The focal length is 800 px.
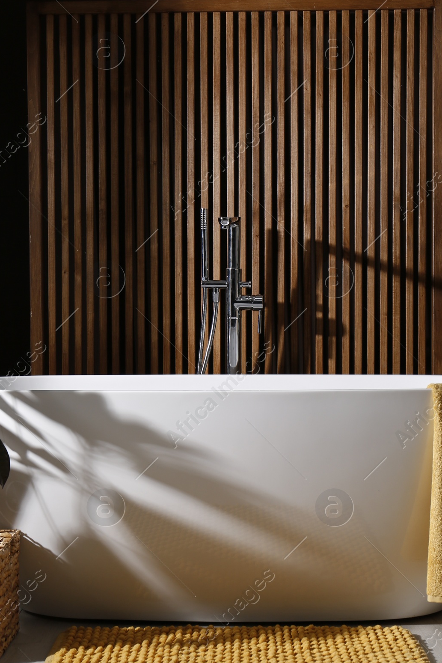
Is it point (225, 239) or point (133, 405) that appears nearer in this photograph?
point (133, 405)

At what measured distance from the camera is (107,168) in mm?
3179

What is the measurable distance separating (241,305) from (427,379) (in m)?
0.76

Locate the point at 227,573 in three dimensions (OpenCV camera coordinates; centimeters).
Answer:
(2, 62, 201)

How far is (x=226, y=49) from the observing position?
3.17 meters

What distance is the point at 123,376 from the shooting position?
2.80 metres

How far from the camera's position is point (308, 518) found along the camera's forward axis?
1960 mm

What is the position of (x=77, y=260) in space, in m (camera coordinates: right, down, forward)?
(-0.55, -0.27, 3.12)

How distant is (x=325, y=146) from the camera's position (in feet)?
10.5

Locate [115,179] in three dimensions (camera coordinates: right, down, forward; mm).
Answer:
(-407, -581, 3153)

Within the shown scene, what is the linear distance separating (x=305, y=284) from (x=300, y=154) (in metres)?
0.51

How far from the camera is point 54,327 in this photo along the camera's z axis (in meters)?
3.11

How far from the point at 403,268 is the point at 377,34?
90 centimetres

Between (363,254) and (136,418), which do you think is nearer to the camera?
(136,418)

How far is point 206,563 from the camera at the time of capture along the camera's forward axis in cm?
200

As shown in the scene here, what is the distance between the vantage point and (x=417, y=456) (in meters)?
1.99

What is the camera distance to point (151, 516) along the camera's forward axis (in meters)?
1.98

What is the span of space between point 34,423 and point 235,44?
6.18 ft

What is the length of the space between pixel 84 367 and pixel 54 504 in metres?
1.18

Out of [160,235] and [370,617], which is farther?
[160,235]

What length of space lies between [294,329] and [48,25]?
1.48m
